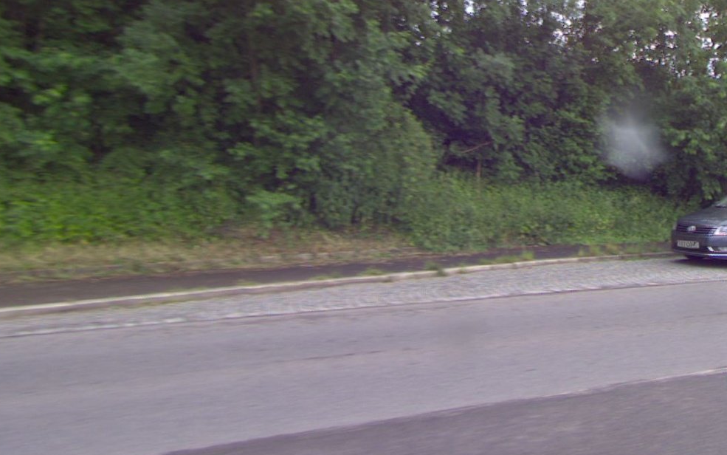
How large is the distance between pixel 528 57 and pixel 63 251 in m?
10.1

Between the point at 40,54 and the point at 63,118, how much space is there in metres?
0.95

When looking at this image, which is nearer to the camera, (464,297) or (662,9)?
(464,297)

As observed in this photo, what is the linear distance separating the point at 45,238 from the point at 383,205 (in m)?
5.75

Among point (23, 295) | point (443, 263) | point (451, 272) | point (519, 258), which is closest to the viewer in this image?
point (23, 295)

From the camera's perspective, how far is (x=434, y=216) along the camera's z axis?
13.9m

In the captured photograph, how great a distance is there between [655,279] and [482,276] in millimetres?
2291

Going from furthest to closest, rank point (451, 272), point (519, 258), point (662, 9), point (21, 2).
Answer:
point (662, 9) > point (21, 2) > point (519, 258) > point (451, 272)

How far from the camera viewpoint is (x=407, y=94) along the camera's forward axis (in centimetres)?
1642

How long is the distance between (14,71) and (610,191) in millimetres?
12213

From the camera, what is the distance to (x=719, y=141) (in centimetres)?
1654

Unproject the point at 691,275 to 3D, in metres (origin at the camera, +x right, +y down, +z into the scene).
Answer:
(4.47, 0.65, 9.44)

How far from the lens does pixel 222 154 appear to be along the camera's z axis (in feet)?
43.5

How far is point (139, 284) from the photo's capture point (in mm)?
8763

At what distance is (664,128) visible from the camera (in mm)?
16548

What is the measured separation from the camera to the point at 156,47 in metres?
11.4

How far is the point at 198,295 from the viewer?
337 inches

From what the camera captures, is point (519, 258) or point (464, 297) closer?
point (464, 297)

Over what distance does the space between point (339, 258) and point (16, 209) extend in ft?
14.8

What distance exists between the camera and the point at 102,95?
40.7 ft

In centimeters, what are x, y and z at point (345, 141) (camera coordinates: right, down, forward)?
(-29, -148, 1306)

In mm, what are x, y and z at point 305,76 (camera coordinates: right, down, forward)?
(-1023, -2633, 13368)

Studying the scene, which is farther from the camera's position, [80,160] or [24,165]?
[80,160]
